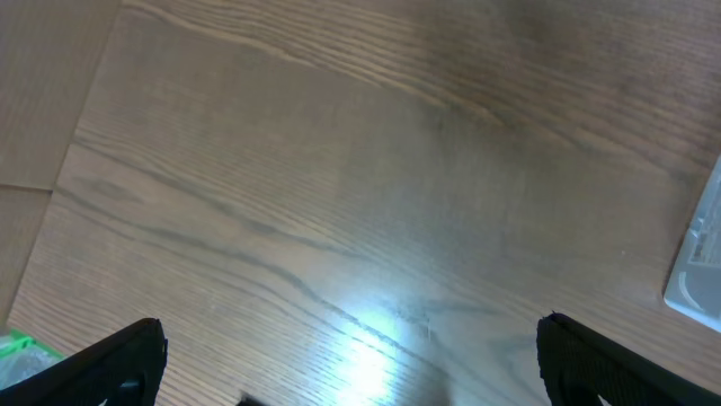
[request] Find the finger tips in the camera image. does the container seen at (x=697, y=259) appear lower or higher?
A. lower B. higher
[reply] B. higher
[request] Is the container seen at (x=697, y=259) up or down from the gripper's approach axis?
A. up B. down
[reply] B. down
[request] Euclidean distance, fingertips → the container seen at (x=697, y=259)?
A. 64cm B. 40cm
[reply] B. 40cm
